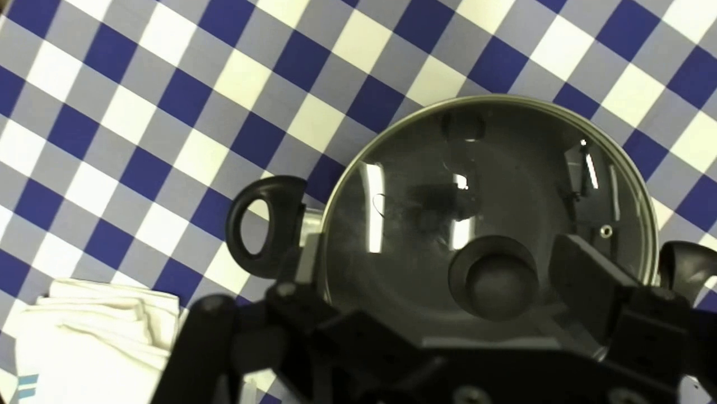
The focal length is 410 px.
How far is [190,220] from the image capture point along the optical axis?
1.383 feet

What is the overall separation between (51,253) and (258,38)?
0.31 metres

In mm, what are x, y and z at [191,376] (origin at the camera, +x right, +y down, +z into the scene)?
(-34, 35, 84)

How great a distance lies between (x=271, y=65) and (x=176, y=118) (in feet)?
0.36

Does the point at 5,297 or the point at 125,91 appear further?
the point at 5,297

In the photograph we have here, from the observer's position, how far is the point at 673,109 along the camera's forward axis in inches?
15.02

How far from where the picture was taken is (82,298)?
435 mm

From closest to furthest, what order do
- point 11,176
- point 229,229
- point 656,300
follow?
point 656,300 → point 229,229 → point 11,176

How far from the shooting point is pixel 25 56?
39.5 cm

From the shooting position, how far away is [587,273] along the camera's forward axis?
13.6 cm

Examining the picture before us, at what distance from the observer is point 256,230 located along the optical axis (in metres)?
0.42

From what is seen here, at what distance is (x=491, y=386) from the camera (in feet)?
0.26

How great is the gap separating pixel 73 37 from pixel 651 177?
565mm

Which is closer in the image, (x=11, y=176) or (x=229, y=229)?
(x=229, y=229)

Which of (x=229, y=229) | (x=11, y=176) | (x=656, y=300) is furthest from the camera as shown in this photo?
(x=11, y=176)

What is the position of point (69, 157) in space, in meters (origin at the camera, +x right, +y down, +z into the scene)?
(-0.292, -0.046, 0.412)

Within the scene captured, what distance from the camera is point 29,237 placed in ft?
1.41

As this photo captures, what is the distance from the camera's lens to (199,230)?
1.390ft

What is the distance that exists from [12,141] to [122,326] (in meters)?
0.21

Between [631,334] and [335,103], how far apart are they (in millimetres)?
336

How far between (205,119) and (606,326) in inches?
14.77

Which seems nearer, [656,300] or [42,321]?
[656,300]

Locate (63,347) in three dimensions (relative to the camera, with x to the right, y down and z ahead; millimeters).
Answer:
(-307, 148, 426)
